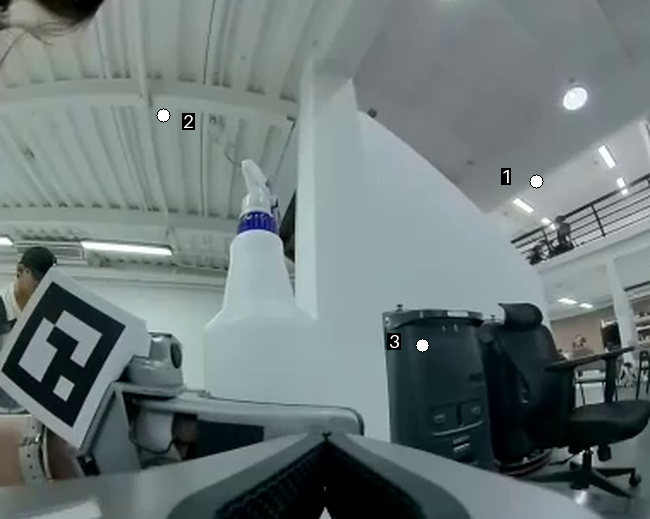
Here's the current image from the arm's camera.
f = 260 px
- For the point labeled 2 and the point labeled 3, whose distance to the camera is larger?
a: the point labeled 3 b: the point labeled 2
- b
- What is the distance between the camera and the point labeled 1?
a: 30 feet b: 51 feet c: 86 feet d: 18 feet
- d
